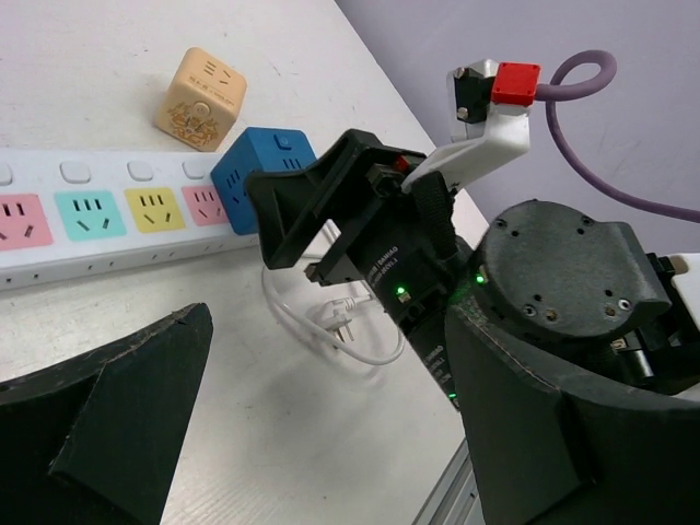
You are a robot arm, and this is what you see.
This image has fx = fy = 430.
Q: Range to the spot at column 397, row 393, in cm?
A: 40.7
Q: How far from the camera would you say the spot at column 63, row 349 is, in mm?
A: 250
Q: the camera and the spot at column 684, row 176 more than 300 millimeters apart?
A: Yes.
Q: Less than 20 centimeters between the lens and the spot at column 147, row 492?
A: Yes.
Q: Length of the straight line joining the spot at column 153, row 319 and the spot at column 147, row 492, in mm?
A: 205
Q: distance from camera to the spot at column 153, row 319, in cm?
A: 29.2
